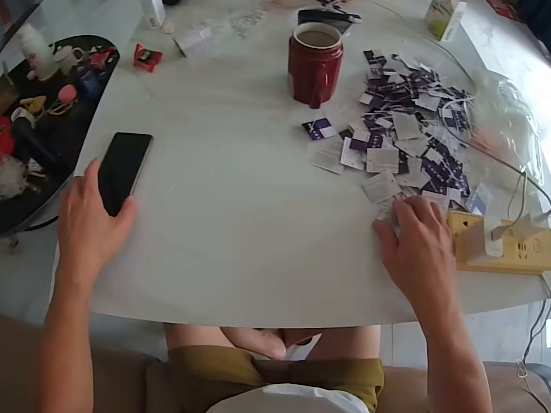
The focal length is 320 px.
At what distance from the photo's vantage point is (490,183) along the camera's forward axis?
0.42 metres

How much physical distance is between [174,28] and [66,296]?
55.6cm

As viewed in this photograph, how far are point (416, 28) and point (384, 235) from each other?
0.53 meters

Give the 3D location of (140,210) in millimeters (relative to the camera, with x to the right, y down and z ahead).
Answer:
(-182, 5, 396)

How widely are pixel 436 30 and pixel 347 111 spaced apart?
376 millimetres

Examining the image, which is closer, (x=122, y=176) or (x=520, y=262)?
(x=520, y=262)

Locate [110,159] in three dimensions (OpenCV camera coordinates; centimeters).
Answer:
(-25.9, -7.4, 44.0)

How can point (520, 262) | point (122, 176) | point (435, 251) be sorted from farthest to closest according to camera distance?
point (122, 176), point (520, 262), point (435, 251)

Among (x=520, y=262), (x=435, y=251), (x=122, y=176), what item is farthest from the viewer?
(x=122, y=176)

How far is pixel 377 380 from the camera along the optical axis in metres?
0.56

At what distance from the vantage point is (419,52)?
544mm

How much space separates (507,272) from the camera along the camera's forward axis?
0.34 meters

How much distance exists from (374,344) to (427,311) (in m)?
0.34

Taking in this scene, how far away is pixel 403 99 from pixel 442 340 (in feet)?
1.19

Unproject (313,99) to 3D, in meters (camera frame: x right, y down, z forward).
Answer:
(0.054, -0.155, 0.434)

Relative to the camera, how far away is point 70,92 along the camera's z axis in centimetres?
80.3

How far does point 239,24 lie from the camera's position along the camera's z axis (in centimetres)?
55.3

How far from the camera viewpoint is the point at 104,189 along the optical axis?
43.5cm

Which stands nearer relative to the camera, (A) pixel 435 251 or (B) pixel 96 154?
(A) pixel 435 251

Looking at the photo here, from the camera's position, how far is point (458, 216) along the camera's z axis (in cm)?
36.8

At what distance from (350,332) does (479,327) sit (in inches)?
34.85

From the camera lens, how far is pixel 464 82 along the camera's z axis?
1.701 ft
